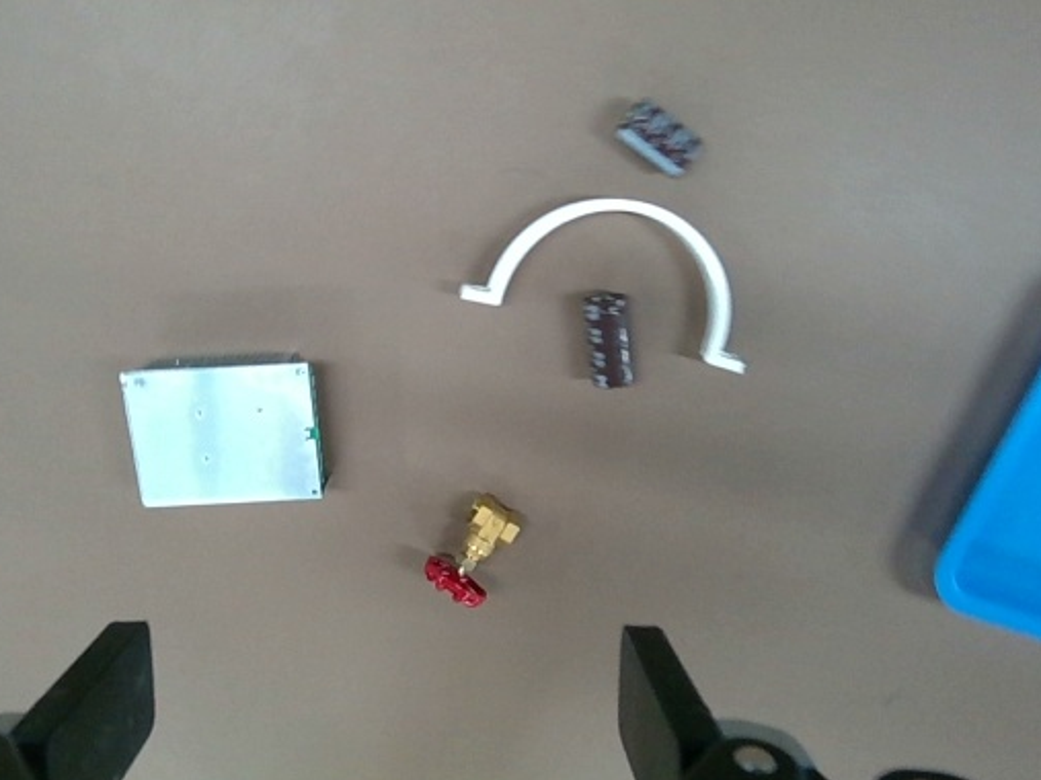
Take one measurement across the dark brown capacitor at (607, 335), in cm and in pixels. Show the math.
Physical size ≈ 6.6 cm
Opposite edges: (604, 291), (612, 387)
Size in pixels = √((612 − 604)² + (387 − 291)²) = 96 px
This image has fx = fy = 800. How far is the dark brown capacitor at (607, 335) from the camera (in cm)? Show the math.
Distance = focal length × physical size / size in pixels = 800 × 6.6 / 96 = 55.0 cm
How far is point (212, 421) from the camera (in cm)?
54.6
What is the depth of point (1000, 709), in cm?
63.3
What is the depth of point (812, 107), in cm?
52.2
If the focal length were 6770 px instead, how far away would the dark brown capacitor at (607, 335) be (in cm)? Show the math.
Distance = focal length × physical size / size in pixels = 6770 × 6.6 / 96 = 465.4 cm
